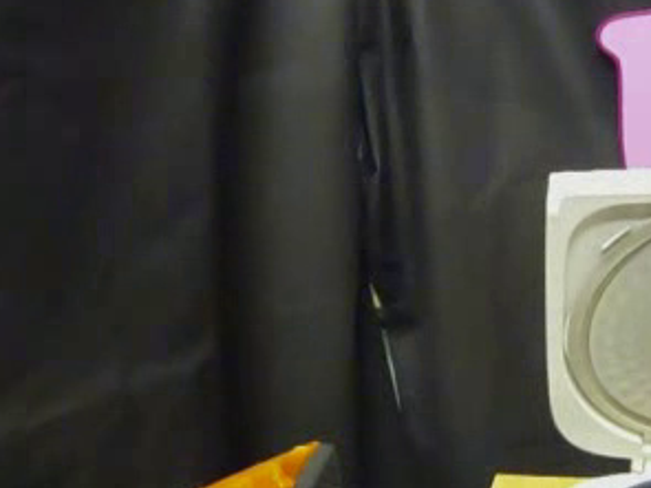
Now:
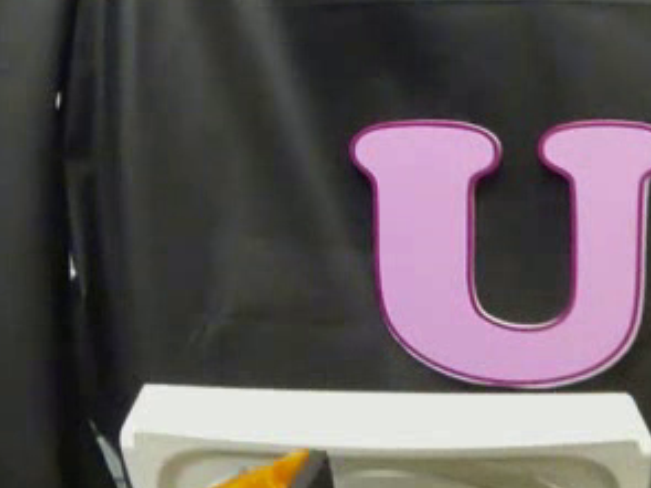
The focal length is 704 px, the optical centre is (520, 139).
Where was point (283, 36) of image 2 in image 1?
out of view
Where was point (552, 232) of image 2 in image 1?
out of view
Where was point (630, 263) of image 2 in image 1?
out of view
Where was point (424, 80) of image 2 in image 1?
out of view
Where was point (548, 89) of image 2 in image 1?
out of view
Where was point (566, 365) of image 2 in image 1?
out of view
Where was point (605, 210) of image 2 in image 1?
out of view
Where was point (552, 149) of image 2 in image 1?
out of view
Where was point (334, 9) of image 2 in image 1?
out of view
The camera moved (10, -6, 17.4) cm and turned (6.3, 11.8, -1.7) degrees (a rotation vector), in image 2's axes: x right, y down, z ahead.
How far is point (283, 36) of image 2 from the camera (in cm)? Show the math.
In image 1: out of view, so can't triangulate
Estimated depth ≈ 71.2 cm
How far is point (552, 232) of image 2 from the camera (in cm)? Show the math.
In image 1: out of view, so can't triangulate
Estimated depth ≈ 66.5 cm
